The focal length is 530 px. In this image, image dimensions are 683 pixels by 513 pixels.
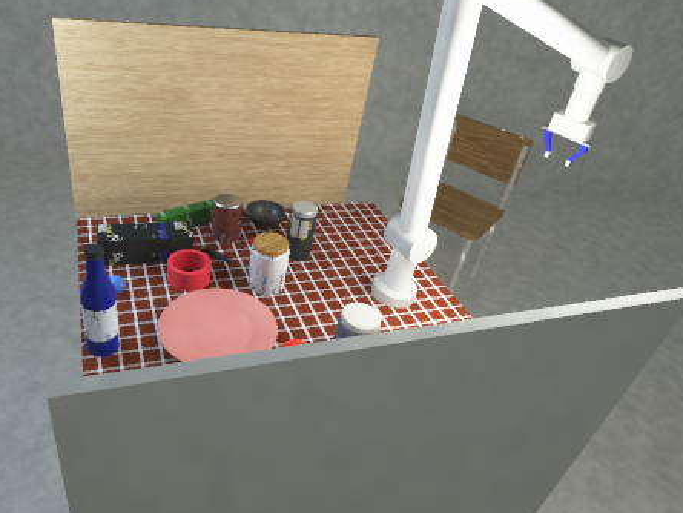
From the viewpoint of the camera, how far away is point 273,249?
1.149 metres

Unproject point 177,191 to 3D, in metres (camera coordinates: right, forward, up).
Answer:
(-0.509, 1.604, 0.201)

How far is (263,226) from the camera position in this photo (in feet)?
4.641

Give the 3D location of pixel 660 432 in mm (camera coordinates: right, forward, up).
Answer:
(1374, 2457, -765)

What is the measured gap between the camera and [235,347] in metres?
1.053

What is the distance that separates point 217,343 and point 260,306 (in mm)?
140

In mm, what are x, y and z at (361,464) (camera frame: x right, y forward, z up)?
(27, 768, -299)

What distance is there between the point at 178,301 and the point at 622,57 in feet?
3.570

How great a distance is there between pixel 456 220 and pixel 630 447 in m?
1.225

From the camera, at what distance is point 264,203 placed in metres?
1.486

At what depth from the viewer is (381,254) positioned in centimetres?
144.7

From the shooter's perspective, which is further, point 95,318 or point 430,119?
point 430,119

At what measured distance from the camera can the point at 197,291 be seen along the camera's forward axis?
1.152m

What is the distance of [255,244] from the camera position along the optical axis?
1.153 metres

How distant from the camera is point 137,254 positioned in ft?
3.930

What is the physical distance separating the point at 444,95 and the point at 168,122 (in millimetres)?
836

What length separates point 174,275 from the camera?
1151mm

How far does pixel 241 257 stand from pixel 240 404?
762 millimetres

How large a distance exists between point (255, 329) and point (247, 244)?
1.061 ft
